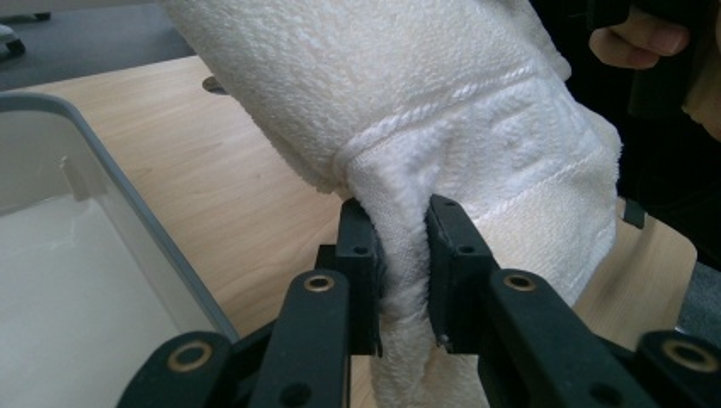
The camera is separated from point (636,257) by 0.350 metres.
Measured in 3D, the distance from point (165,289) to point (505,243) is 0.198 metres.
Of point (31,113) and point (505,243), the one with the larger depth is point (31,113).
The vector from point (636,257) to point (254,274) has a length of 0.353 metres.
